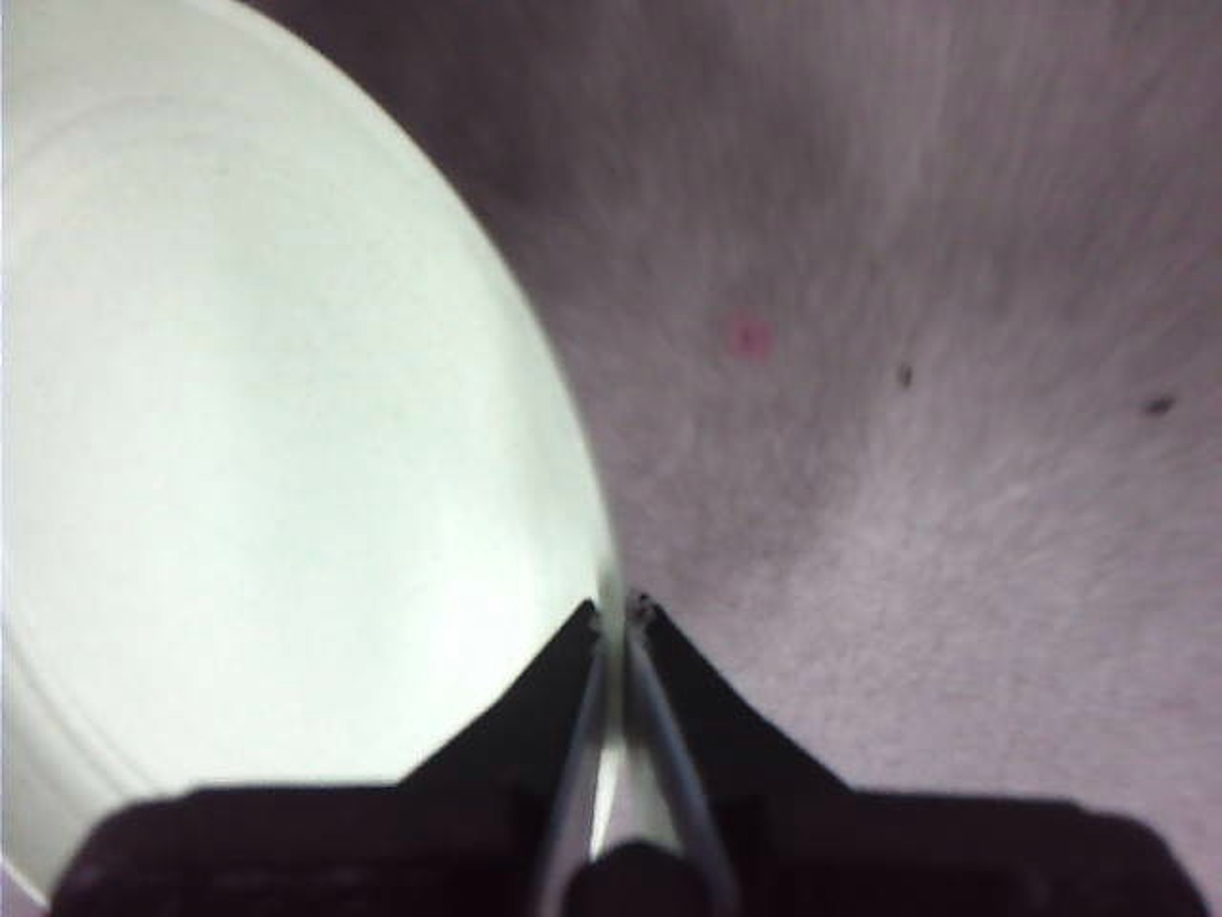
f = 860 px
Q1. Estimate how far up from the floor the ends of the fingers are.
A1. To bring its tips level with the floor, the hand must descend 0.085 m.

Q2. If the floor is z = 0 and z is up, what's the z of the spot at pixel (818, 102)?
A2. The spot at pixel (818, 102) is 0.000 m above the floor.

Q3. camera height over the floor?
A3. The lens's height over the floor is 0.209 m.

